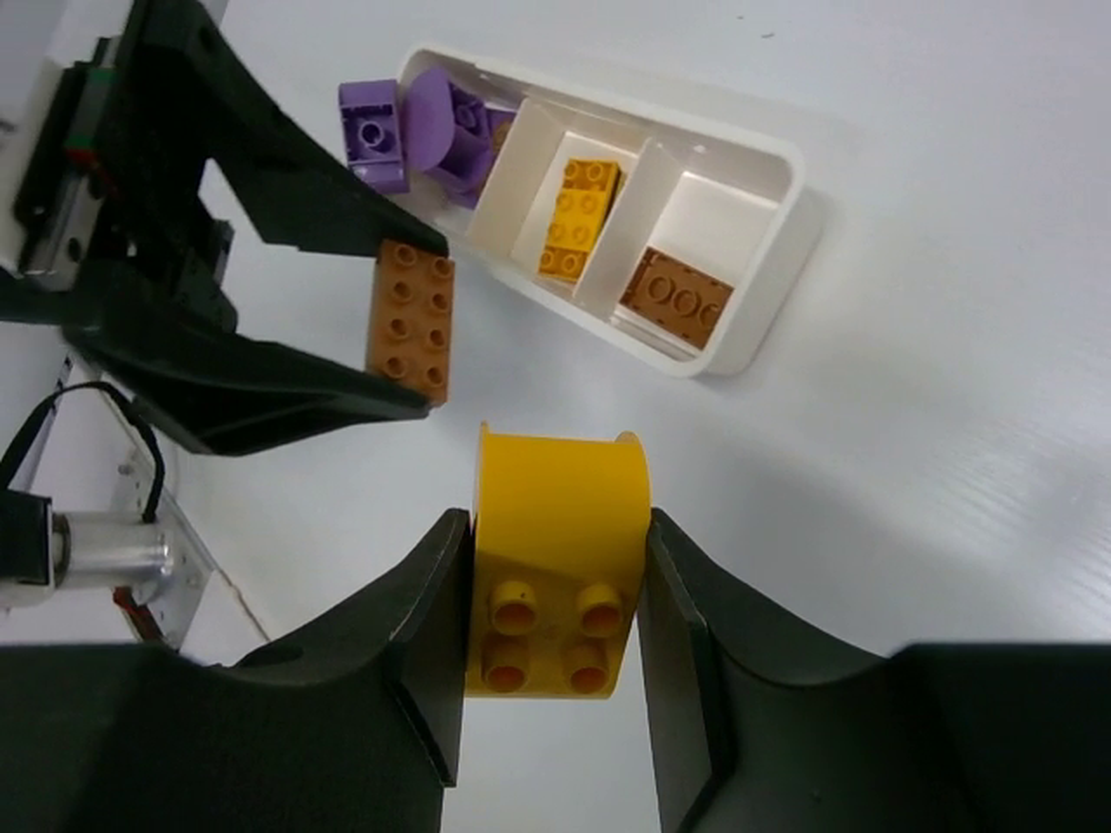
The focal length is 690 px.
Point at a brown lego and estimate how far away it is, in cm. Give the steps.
Location: (414, 282)
Opposite edges: (371, 319), (451, 325)
Span in the image = sqrt((451 - 371)^2 + (325 - 319)^2) = 80 px
Actual span ≈ 3.1 cm
Distance = focal length * actual span / span in the image = 690 * 3.1 / 80 = 26.7 cm
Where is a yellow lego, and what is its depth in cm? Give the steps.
Location: (561, 504)
Opposite edges: (551, 696), (566, 441)
Span in the image = sqrt((566 - 551)^2 + (696 - 441)^2) = 255 px
Actual span ≈ 5.1 cm
Distance = focal length * actual span / span in the image = 690 * 5.1 / 255 = 13.8 cm
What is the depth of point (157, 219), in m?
0.207
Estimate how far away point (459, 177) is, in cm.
38.9
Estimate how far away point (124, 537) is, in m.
0.577
